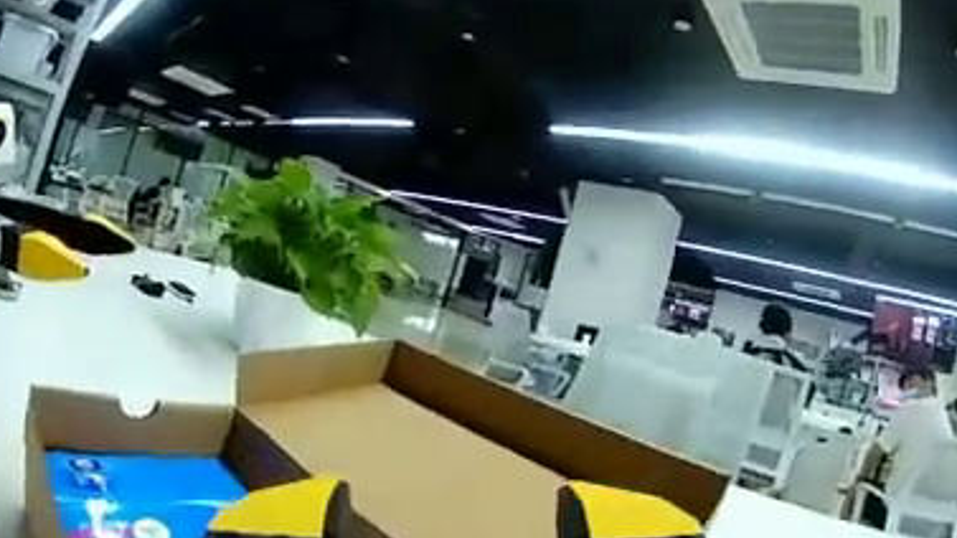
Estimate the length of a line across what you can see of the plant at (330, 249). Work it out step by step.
True size: about 32.4 cm
Endpoints: (223, 192), (393, 283)
Apparent size = sqrt((393 - 223)^2 + (283 - 192)^2) = 193 px
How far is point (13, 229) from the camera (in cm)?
25.9
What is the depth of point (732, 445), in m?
0.93
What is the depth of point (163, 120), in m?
5.32
